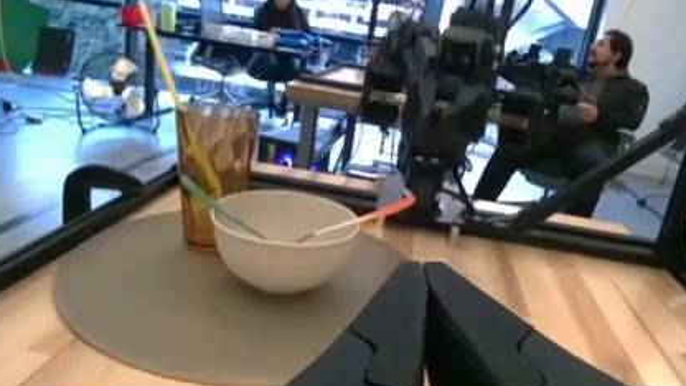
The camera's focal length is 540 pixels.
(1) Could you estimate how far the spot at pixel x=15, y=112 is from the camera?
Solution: 417.1 cm
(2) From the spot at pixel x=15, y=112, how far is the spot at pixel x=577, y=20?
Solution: 438.0 cm
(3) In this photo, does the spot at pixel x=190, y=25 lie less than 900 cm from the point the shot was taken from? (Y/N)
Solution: Y
